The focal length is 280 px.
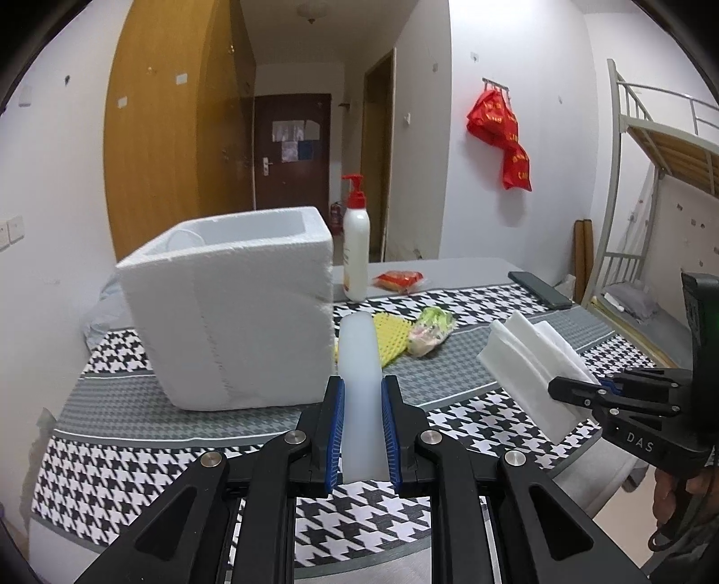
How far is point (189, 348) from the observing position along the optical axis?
7.74 inches

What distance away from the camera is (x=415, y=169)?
1.591m

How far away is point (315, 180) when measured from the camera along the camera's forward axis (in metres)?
3.483

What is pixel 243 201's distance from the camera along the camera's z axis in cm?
254.3

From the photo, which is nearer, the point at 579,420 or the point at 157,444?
the point at 579,420

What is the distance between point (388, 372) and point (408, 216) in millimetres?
1682

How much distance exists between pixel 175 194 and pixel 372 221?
2.126 m

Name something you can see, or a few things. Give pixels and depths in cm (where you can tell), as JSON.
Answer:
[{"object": "pale translucent foam strip", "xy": [358, 359], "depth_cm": 13.2}, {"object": "sheets", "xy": [525, 354], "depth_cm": 20.0}, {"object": "bunk bed", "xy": [656, 196]}, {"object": "open-topped foam box", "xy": [233, 305], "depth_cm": 19.0}]

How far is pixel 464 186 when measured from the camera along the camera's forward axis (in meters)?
1.328

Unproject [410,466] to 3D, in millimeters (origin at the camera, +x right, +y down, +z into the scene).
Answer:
(14, 42, 67)

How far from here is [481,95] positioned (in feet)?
3.423

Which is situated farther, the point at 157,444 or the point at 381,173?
the point at 381,173

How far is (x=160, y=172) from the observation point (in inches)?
37.95

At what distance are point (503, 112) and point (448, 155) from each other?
0.422m

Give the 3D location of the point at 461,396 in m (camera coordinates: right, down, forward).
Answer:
(0.106, 0.090, 0.272)

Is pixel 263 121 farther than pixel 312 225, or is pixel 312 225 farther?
pixel 263 121

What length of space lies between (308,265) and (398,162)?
1.956m

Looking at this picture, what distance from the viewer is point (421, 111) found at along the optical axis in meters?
1.358
